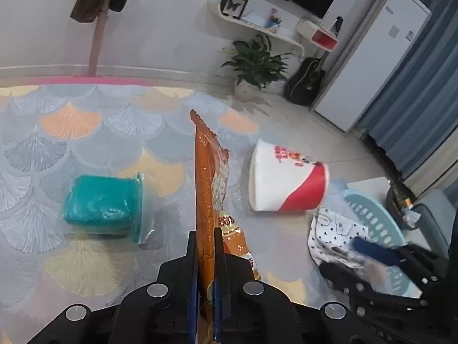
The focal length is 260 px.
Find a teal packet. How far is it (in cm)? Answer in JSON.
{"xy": [102, 207], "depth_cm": 15.3}
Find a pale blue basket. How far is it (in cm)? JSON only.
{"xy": [372, 215], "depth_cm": 52.2}
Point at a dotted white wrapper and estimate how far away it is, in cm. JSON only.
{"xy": [333, 232], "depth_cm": 25.7}
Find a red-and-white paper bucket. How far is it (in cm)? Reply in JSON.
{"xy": [285, 177], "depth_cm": 23.3}
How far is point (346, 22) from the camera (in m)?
1.967
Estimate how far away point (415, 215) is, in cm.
100.9
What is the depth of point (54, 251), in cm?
14.5
